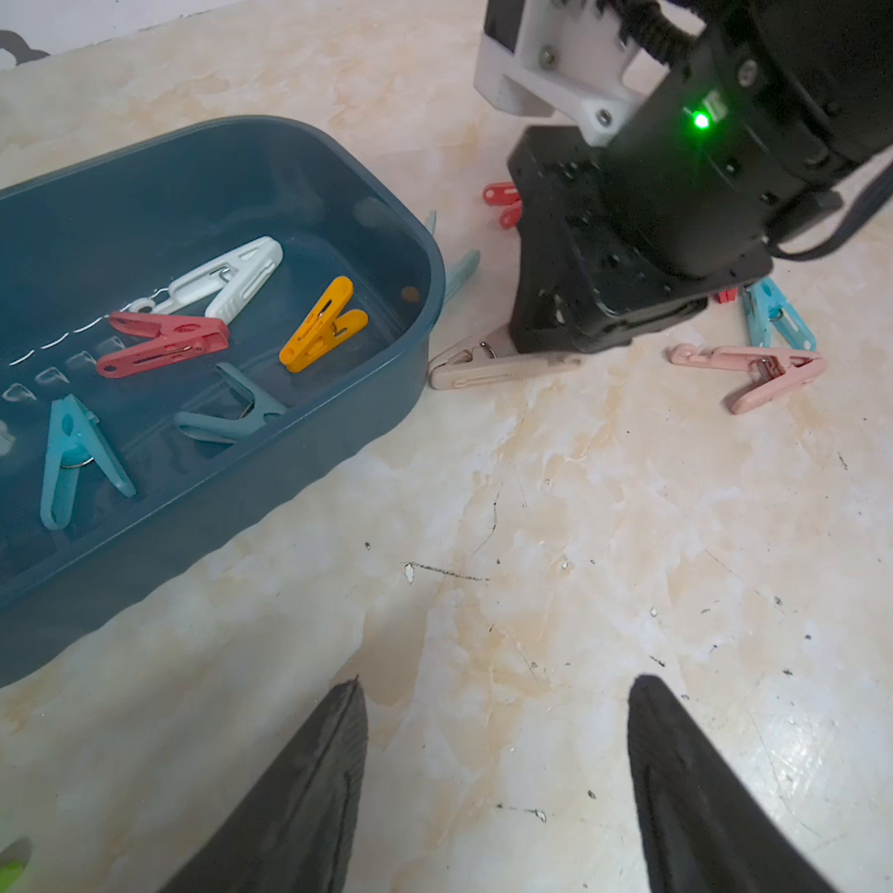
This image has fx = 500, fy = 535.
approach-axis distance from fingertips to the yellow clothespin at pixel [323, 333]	17.5 centimetres
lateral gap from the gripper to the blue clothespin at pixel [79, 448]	Left: 17.2 centimetres
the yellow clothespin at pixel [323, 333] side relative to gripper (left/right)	Left
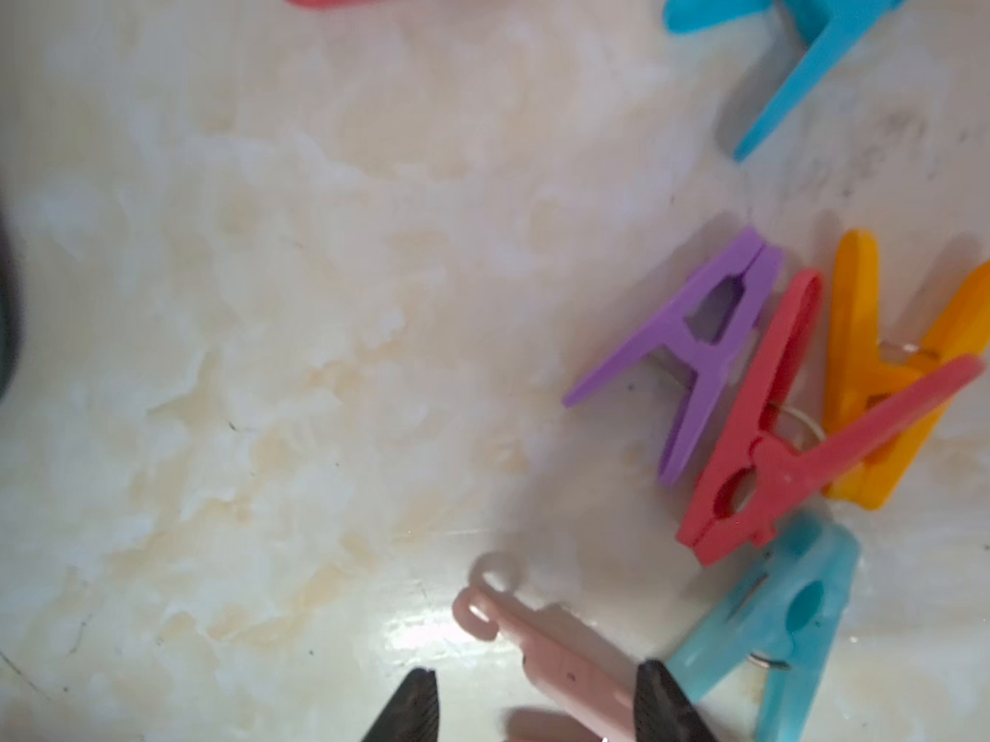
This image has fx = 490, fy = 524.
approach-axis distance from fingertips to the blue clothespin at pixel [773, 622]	1.2 centimetres
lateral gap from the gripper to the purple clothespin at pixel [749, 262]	Right: 4.1 centimetres
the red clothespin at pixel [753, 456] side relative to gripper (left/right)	Right
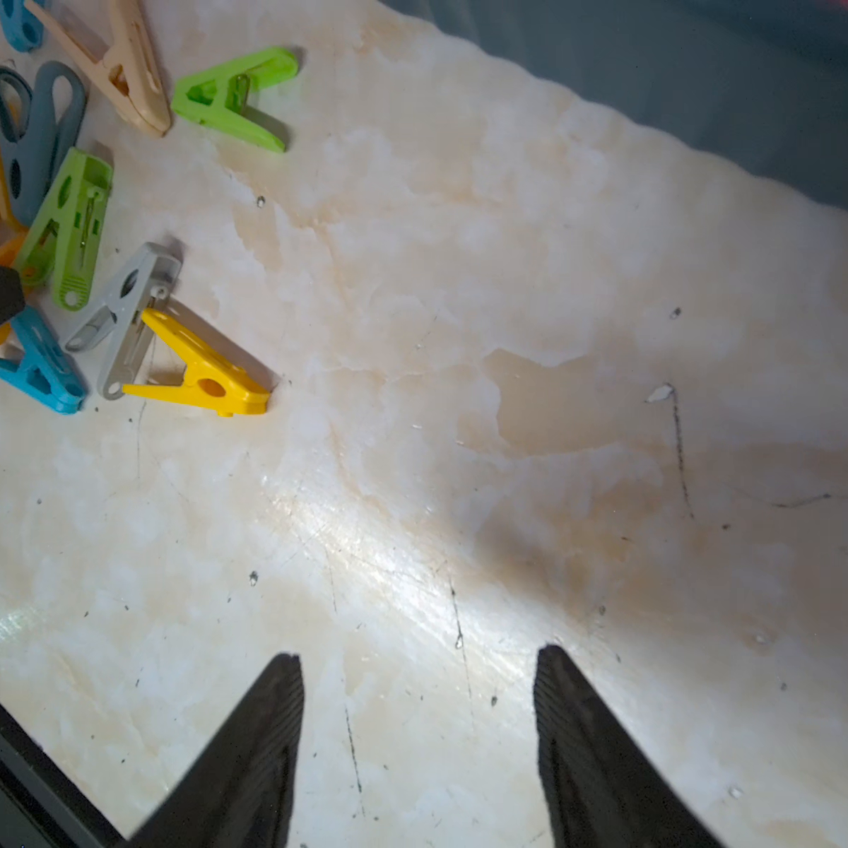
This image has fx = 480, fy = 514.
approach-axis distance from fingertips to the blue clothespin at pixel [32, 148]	14.3 centimetres
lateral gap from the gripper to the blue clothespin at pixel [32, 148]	Left: 15.2 centimetres
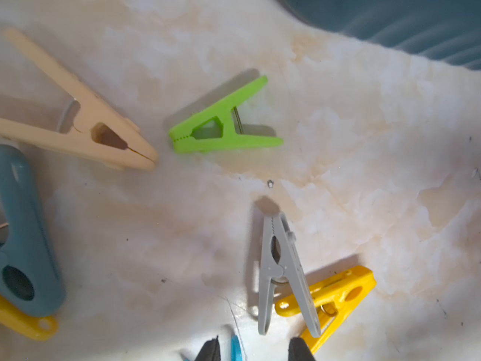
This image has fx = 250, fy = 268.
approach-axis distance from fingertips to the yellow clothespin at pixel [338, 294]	3.5 centimetres
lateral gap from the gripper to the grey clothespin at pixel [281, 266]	Right: 1.5 centimetres
